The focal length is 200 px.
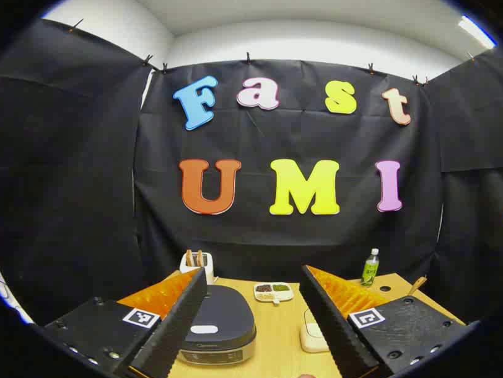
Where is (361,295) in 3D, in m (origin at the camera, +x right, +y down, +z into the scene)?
(0.061, 0.069, 0.084)

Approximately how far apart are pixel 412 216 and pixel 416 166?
0.33 meters

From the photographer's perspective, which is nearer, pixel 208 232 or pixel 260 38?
pixel 208 232

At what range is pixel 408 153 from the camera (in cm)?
80.6

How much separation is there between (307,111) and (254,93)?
0.29 meters

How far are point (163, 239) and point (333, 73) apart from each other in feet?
4.62

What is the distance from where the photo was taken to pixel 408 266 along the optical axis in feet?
2.69

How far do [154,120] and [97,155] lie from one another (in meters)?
0.39

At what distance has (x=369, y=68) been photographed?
859 millimetres

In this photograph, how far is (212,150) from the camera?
36.96 inches

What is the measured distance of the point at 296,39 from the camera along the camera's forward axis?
39.26 inches

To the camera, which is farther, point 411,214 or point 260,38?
point 260,38

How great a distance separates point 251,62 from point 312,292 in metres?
1.22

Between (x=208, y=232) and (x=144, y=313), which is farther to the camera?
(x=208, y=232)

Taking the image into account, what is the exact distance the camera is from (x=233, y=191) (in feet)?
3.04

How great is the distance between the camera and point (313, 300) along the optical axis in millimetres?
103

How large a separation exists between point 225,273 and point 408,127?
4.465 feet

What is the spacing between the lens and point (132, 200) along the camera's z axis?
35.41 inches

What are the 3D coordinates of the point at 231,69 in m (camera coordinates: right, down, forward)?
(-0.121, -0.766, 0.930)

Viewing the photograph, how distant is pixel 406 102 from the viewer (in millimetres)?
812

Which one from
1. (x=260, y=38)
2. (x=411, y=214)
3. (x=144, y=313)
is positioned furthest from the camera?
(x=260, y=38)

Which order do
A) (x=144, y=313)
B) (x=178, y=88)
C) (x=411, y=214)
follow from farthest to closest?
(x=178, y=88) → (x=411, y=214) → (x=144, y=313)

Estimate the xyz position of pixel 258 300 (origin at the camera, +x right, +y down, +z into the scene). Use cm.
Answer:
(1.9, 48.9, 64.9)
